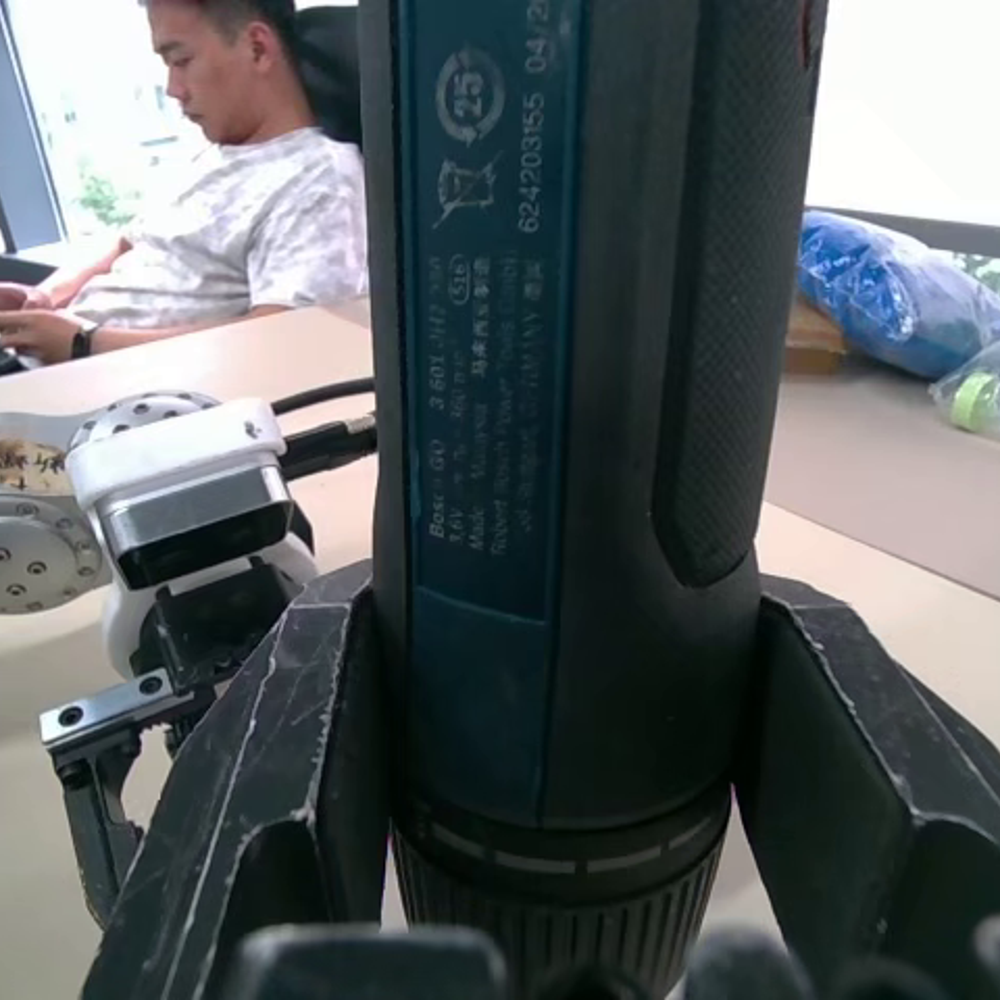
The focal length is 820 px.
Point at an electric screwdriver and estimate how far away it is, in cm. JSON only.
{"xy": [588, 167], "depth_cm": 5.7}
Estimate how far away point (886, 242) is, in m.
0.554
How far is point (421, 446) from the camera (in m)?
0.066
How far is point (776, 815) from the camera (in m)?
0.077
